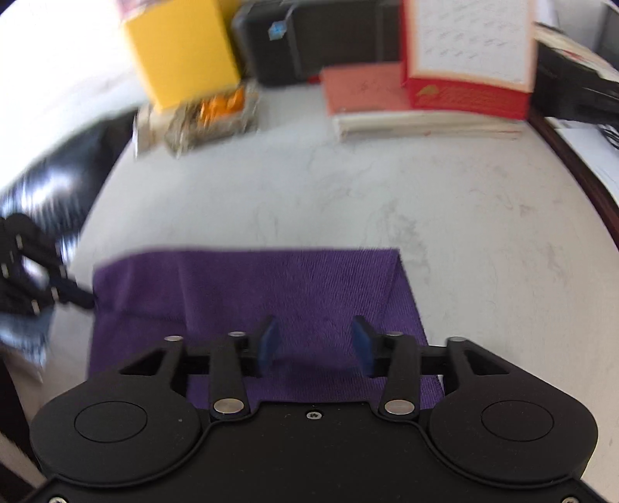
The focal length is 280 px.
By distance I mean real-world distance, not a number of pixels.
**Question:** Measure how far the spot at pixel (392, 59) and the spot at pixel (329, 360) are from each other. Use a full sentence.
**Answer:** The actual distance between the spot at pixel (392, 59) and the spot at pixel (329, 360) is close to 46 centimeters.

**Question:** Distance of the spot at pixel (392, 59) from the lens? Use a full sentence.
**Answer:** The camera is separated from the spot at pixel (392, 59) by 39 centimeters.

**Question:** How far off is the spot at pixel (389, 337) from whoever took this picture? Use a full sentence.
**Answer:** The spot at pixel (389, 337) lies at roughly 10 centimeters from the camera.

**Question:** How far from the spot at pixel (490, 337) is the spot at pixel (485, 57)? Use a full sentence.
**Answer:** As the crow flies, the spot at pixel (485, 57) to the spot at pixel (490, 337) is 30 centimeters.

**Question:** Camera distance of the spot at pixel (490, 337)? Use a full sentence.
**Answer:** The range from the camera to the spot at pixel (490, 337) is 18 centimeters.

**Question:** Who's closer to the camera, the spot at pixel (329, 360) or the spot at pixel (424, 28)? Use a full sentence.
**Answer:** Of the spot at pixel (329, 360) and the spot at pixel (424, 28), the shallower in depth is the spot at pixel (329, 360).

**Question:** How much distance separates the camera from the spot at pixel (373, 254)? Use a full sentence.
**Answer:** The depth of the spot at pixel (373, 254) is 24 centimeters.

